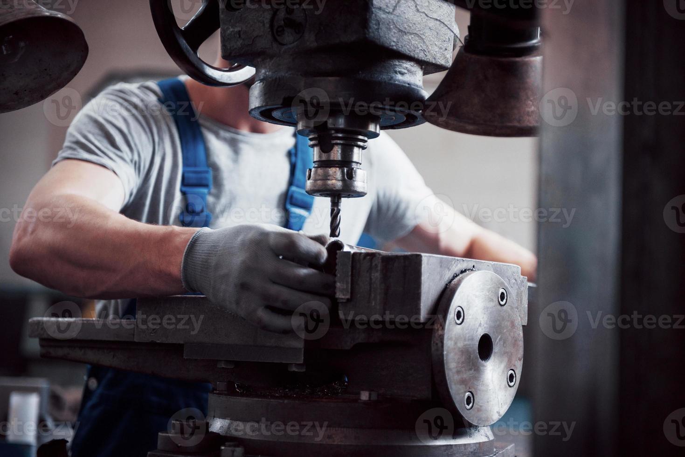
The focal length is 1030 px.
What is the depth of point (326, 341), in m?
1.047
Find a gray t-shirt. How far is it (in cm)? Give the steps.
Location: (233, 166)
Edge pixels: (66, 136), (423, 213)
Size in the image = sqrt((423 - 66)**2 + (213 - 136)**2) = 365 px
Physical size ~ 58.4 cm
Depth = focal length * physical size / size in the image = 1030 * 58.4 / 365 = 164.8 cm
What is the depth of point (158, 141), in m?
1.595
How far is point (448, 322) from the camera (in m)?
1.002
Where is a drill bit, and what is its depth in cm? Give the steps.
Location: (335, 217)
Edge pixels: (335, 195), (335, 237)
Size in the image = 237 - 195 = 42 px
Physical size ~ 5.0 cm
Depth = focal length * physical size / size in the image = 1030 * 5.0 / 42 = 122.6 cm
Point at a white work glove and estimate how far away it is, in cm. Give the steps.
Location: (259, 272)
Edge pixels: (183, 258), (334, 286)
Size in the image = sqrt((334 - 183)**2 + (286 - 258)**2) = 154 px
Physical size ~ 16.0 cm
Depth = focal length * physical size / size in the image = 1030 * 16.0 / 154 = 107.0 cm
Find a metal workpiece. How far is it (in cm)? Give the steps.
Location: (477, 348)
Edge pixels: (477, 271), (479, 425)
Size in the image = sqrt((479 - 477)**2 + (425 - 271)**2) = 154 px
Physical size ~ 15.5 cm
Depth = focal length * physical size / size in the image = 1030 * 15.5 / 154 = 103.7 cm
